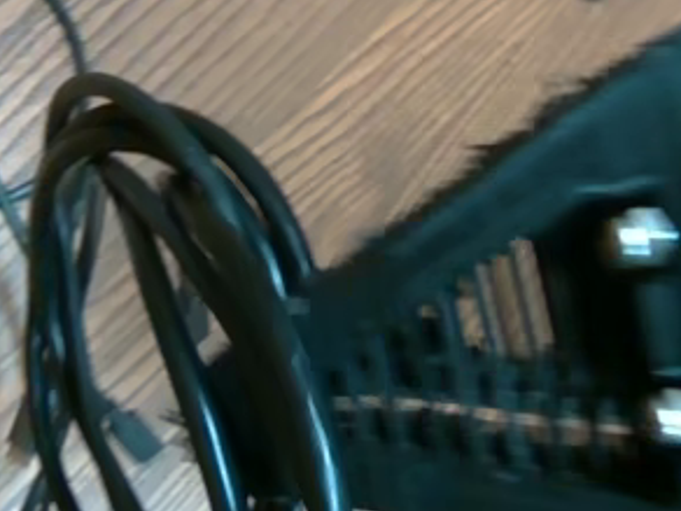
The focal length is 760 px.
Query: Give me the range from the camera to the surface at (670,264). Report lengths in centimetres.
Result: 8.2 centimetres
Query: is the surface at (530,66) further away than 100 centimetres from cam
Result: no
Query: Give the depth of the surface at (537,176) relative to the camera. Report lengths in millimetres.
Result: 87 millimetres
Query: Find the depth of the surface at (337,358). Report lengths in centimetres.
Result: 10.0 centimetres
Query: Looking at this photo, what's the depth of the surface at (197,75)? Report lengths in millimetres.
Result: 400 millimetres
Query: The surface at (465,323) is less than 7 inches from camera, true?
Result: yes
